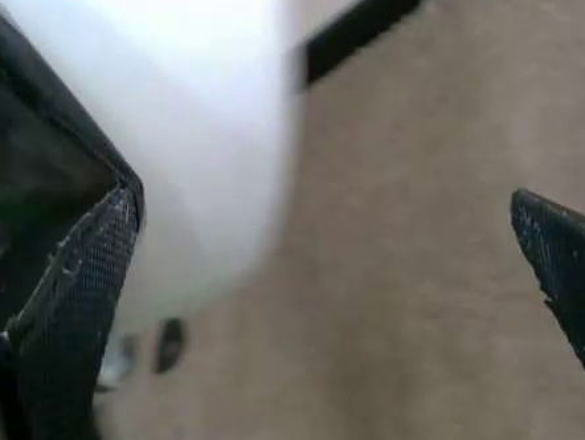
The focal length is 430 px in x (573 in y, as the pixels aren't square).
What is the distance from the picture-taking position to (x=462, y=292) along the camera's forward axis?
15.98 inches

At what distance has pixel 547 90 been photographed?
41.5 centimetres

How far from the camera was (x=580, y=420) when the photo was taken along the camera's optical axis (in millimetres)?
325

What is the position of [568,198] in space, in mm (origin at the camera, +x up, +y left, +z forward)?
(14, -234, 375)

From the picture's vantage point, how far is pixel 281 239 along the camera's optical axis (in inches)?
21.89

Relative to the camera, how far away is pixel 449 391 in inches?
15.16

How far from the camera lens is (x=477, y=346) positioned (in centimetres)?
38.3

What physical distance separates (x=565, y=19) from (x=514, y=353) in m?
0.25

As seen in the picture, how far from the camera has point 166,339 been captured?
62.6 centimetres

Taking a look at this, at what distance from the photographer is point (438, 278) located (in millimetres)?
423

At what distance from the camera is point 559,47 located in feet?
1.38

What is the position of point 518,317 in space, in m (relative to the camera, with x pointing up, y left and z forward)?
(-0.060, -0.187, 0.370)

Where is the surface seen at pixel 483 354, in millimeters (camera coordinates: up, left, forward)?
(-85, -162, 378)
